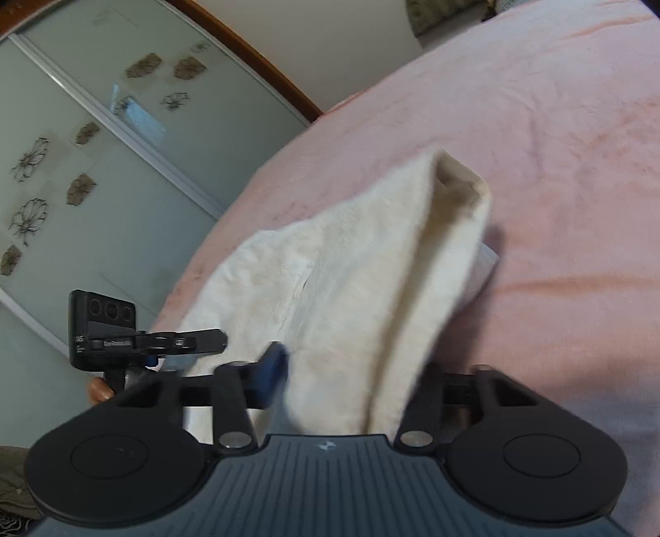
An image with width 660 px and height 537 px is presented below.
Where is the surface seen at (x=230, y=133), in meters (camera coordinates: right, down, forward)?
(-0.433, -0.646, 1.224)

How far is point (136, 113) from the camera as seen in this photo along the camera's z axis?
94.1 cm

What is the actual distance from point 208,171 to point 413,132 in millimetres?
1053

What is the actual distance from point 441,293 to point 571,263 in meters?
0.07

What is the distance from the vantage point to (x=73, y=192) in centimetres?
77.0

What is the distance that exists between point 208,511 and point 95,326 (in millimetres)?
258

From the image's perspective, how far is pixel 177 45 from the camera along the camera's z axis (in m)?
1.06

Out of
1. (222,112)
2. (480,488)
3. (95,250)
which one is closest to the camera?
(480,488)

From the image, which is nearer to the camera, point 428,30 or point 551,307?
point 551,307

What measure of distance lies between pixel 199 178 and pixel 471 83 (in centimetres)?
108.6

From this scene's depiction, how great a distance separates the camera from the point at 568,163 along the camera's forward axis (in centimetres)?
12.4

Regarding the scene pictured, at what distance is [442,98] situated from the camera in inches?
11.66

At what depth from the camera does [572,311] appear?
9.1 cm

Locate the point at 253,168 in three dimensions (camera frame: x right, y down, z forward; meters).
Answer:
(-0.328, -0.487, 1.283)

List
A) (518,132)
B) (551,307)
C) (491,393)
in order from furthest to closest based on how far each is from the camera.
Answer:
(518,132) → (551,307) → (491,393)

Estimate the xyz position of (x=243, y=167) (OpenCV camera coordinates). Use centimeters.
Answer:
(-36.3, -48.1, 125.1)

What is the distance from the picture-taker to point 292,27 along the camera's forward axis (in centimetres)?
111.9

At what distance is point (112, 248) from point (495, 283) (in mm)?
1087

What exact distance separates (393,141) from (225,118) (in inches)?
46.97

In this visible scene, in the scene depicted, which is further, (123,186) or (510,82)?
(123,186)

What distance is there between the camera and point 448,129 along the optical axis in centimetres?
24.5

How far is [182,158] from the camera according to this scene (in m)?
1.06

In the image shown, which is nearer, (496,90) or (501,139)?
(501,139)
